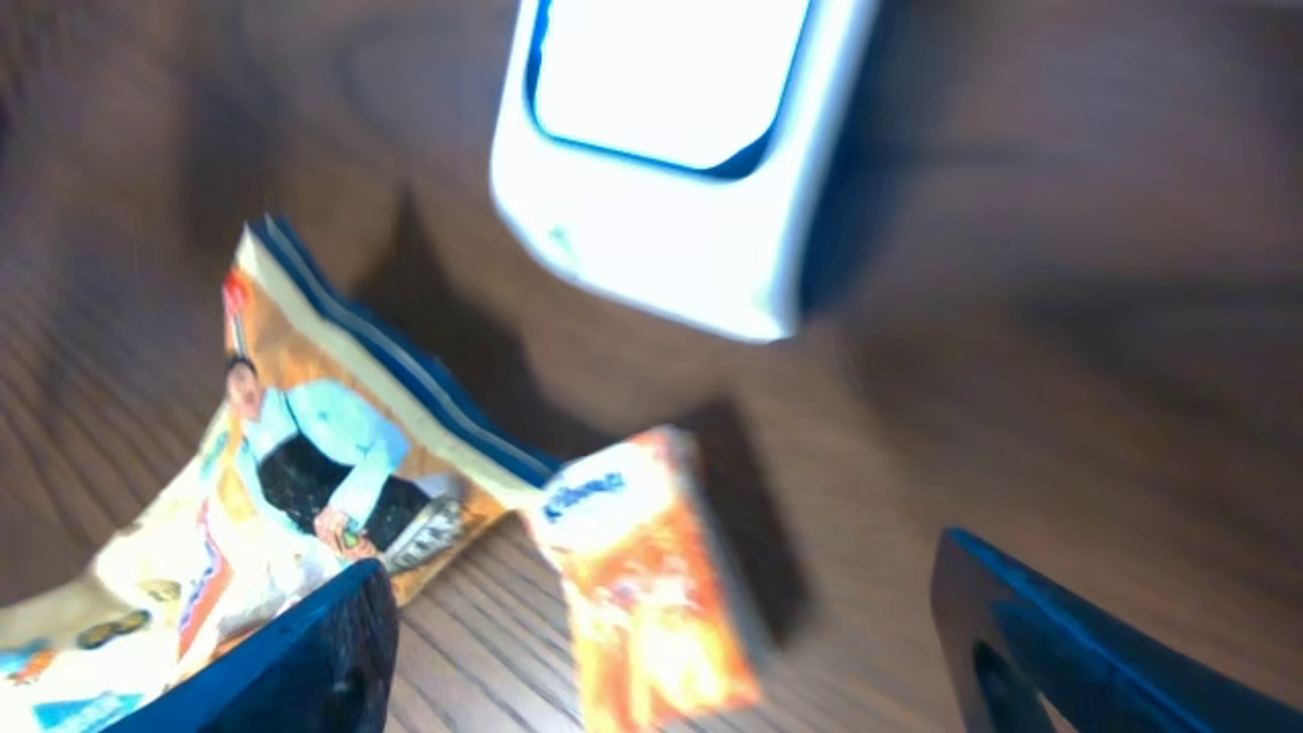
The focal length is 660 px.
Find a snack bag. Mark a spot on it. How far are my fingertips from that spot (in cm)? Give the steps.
Where the fingertips would meet: pixel (644, 606), depth ≈ 9.5 cm
Snack bag: pixel (662, 611), depth ≈ 16.8 cm
Ahead = object depth - fingertip depth = 16.8 - 9.5 = 7.3 cm
Right of the fingertips ≈ 0.5 cm
Down from the fingertips ≈ 2.8 cm
Distance = sqrt(ahead^2 + right^2 + down^2) = sqrt(7.3^2 + 0.5^2 + 2.8^2) = 7.8 cm
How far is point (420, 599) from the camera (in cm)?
22.7
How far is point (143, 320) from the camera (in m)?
0.301
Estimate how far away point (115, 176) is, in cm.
32.9
